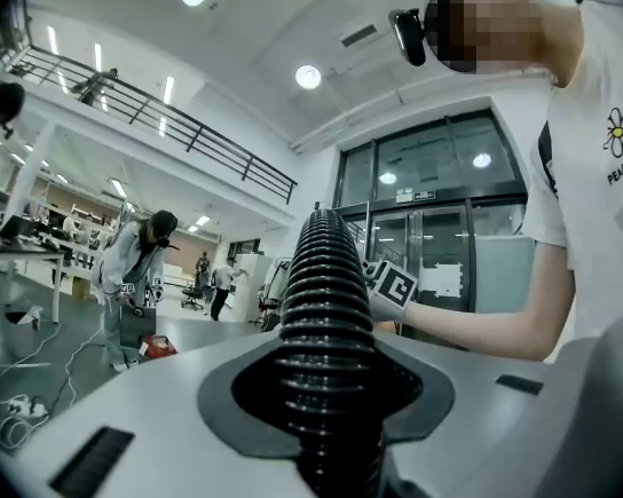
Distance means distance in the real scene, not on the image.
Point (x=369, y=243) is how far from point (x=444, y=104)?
Approx. 3.03 meters.
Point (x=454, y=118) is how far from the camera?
Approx. 2.18 meters.
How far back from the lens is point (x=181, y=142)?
Approx. 2.44 meters.
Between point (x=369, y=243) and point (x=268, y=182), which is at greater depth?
Point (x=268, y=182).
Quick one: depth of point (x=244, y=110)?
Approx. 3.38 meters.
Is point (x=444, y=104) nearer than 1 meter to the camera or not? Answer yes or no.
No.
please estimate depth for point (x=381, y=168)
Approx. 3.17 meters.
